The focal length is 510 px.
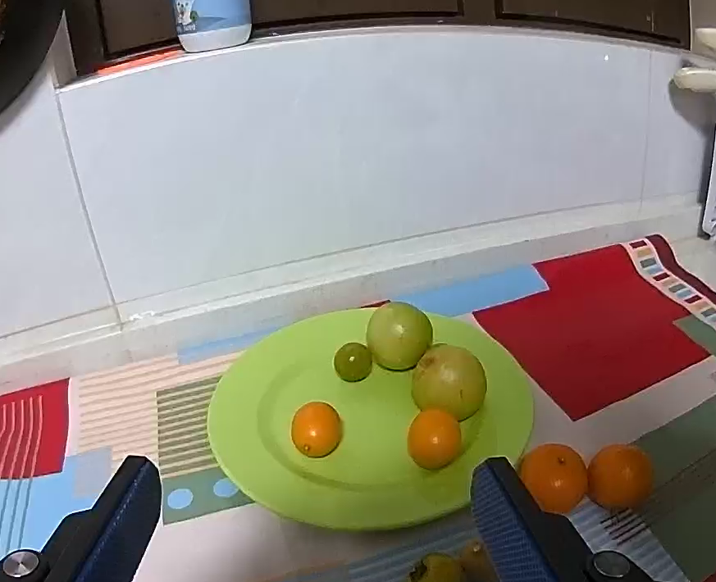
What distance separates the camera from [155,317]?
400mm

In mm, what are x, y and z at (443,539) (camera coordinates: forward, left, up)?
(248, -49, -134)

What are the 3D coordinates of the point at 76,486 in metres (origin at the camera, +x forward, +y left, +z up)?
(0.286, 0.191, -0.132)

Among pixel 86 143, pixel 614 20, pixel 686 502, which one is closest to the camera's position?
pixel 686 502

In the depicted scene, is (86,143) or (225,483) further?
(86,143)

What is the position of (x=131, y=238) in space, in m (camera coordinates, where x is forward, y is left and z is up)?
(0.370, 0.178, 0.044)

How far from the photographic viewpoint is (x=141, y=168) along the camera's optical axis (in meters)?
0.350

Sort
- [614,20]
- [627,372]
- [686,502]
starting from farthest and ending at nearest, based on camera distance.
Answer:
[614,20], [627,372], [686,502]

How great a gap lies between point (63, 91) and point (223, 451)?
28.1cm

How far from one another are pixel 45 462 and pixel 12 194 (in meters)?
0.208

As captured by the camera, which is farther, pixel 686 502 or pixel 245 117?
pixel 245 117

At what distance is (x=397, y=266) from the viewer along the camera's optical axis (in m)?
0.449

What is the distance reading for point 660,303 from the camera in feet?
1.440

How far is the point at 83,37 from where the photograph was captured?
34.2cm

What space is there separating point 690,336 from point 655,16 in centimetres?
43.4

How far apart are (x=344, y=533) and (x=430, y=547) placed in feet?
0.160

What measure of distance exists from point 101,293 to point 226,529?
23.0cm

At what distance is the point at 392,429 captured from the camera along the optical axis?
322 millimetres

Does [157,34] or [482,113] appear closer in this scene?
[157,34]

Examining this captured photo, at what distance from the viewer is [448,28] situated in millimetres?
406

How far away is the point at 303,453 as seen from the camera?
0.999 feet

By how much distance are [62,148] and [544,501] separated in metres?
0.398

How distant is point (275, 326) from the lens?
16.89 inches
